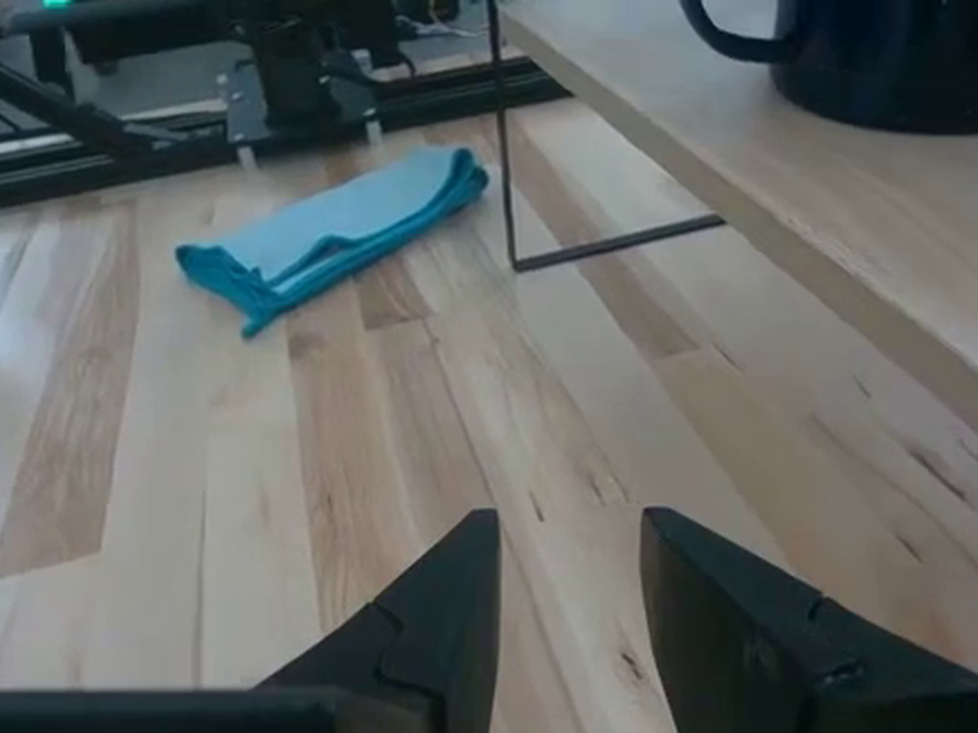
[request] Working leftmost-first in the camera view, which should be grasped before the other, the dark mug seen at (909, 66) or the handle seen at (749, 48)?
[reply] the handle
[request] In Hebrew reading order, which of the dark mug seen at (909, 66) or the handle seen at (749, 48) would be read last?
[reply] the handle
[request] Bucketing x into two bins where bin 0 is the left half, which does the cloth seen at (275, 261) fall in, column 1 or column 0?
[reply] column 0
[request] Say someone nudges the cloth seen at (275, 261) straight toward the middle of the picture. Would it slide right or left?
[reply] right
